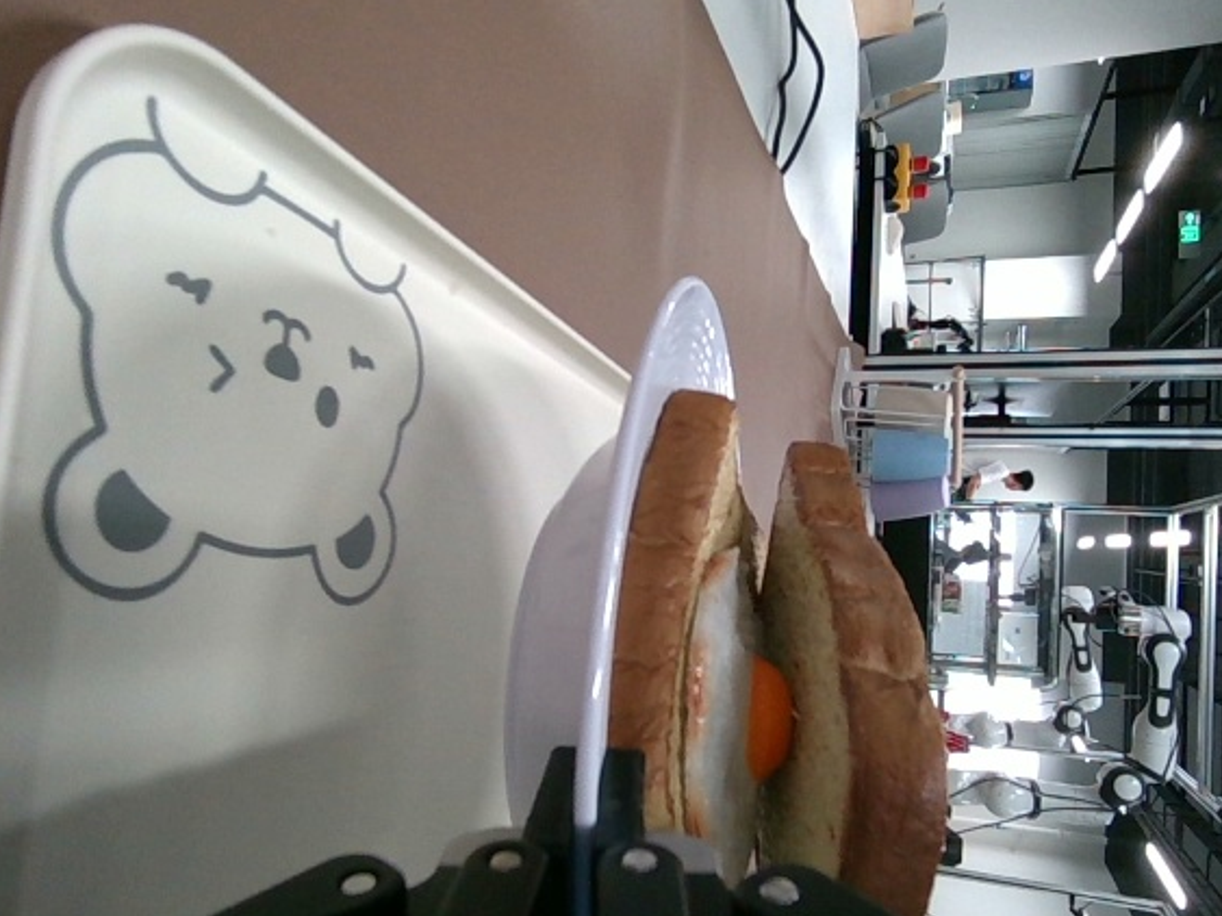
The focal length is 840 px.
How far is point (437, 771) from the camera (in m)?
0.274
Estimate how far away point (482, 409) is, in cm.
29.4
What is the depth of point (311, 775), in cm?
21.8
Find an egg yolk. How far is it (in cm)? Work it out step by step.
Position in the image: (767, 719)
Endpoints: (767, 781), (774, 668)
Size in the image = sqrt((774 - 767)^2 + (781 - 668)^2) = 113 px
Physical size ≈ 2.7 cm
Distance = focal length * physical size / size in the image = 840 * 2.7 / 113 = 20.1 cm
